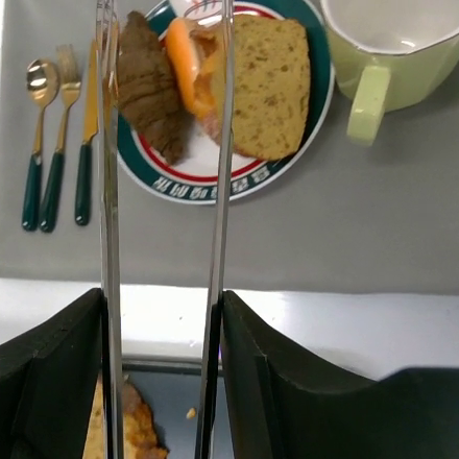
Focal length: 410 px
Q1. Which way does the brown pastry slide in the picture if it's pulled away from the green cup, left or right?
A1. left

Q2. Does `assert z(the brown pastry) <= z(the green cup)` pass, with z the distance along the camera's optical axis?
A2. no

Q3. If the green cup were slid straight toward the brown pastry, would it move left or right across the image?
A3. left

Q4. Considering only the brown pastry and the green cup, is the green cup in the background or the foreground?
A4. the foreground

